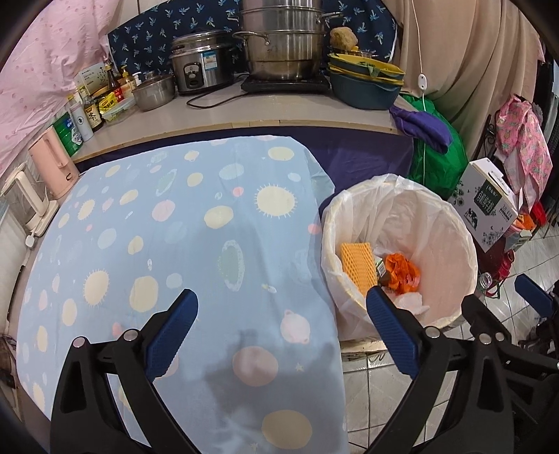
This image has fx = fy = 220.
> what is distance of the surface at <335, 268> to the camera
Report lengths in centimetres.
About 23.3 centimetres
> Give the range difference of the surface at <324, 198> relative to the surface at <248, 145>. Report lengths in centimetres.
About 10.7 centimetres
> what is distance of the surface at <156, 85> to the camera
Report lengths in centimetres.
About 57.6 centimetres
